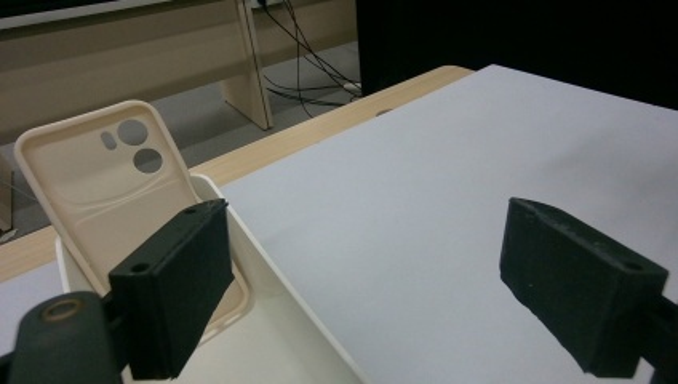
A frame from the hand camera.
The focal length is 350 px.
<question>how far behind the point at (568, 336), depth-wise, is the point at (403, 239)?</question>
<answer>24.6 cm</answer>
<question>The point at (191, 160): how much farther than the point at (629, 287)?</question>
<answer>169.1 cm</answer>
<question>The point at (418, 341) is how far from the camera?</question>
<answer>24.4 cm</answer>
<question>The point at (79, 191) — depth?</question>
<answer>21.9 cm</answer>
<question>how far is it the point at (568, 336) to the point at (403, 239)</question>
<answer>24.6 cm</answer>
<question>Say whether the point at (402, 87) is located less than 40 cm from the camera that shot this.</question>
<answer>no</answer>
